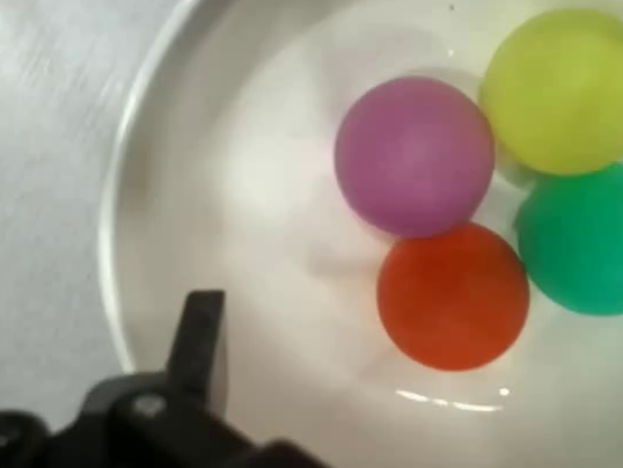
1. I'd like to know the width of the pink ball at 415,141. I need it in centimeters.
4.0 cm
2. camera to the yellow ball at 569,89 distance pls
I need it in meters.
0.200 m
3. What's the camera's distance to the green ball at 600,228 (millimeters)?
213 mm
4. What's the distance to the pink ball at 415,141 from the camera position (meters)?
0.208 m
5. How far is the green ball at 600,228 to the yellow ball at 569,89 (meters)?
0.038 m
